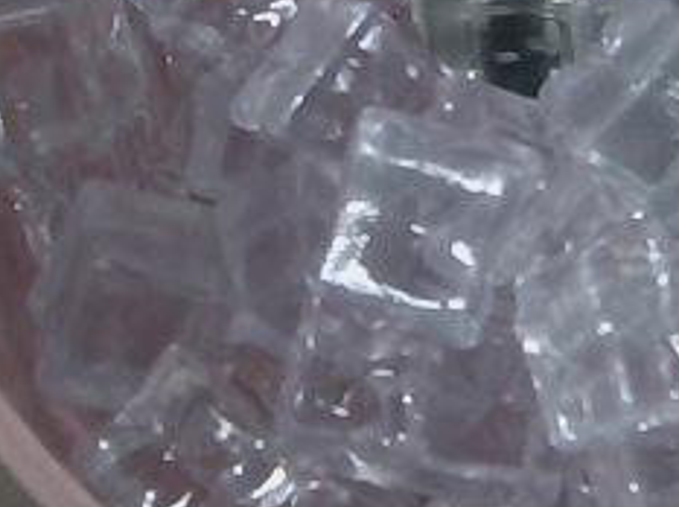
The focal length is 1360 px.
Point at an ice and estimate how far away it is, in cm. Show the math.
Pixel: (129, 284)
Opposite edges: (107, 410), (153, 193)
Span in pixels = sqrt((153 - 107)^2 + (410 - 193)^2) = 222 px
Physical span ≈ 2.9 cm
Depth = focal length * physical span / span in pixels = 1360 * 2.9 / 222 = 17.8 cm
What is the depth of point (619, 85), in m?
0.19
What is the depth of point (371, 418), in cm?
17.7
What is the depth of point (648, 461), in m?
0.18
